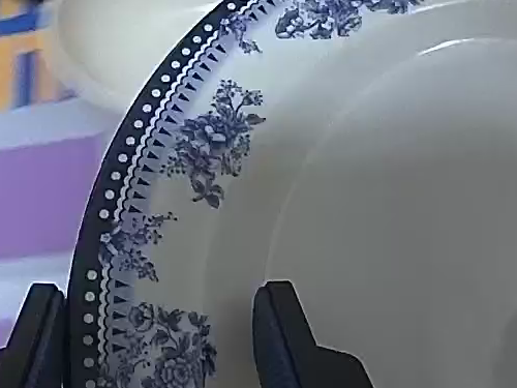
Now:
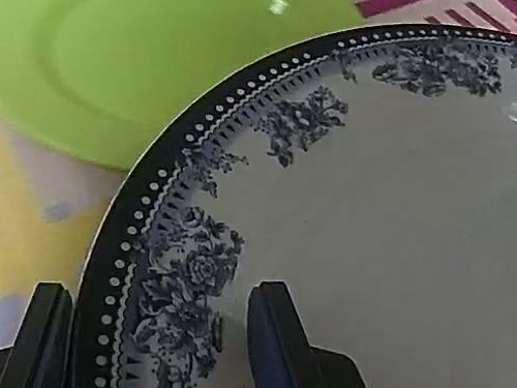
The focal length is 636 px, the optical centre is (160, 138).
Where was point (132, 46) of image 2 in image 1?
out of view
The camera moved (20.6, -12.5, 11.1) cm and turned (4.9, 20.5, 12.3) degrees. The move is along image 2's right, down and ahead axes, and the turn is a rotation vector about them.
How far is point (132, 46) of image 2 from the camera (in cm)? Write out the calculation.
Match in image 1: out of view, so can't triangulate
Depth by eye ~ 35.5 cm
